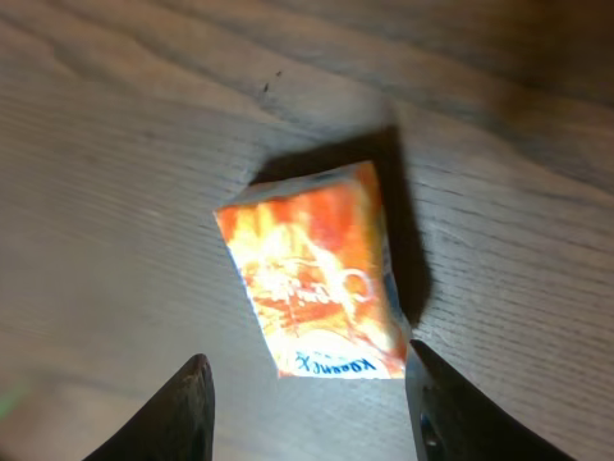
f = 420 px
- Estimate the camera's range to pixel (500, 112). In cm, please. Digits only.
= 12
- Pixel (591, 68) is how far from the camera (cm)? Digits only.
= 11
- Estimate the camera's range to pixel (559, 217). In cm, please. Digits only.
= 13
- Pixel (161, 177) vs pixel (390, 186), which is nearer the lens?
= pixel (390, 186)
